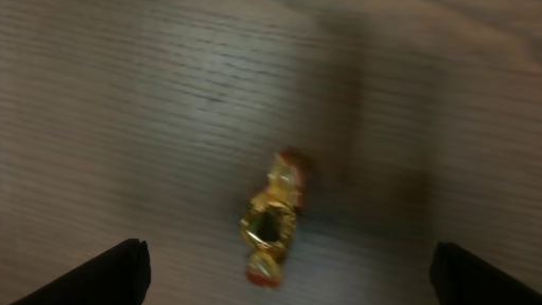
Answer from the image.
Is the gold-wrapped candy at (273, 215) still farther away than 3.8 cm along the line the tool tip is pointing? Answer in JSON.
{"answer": false}

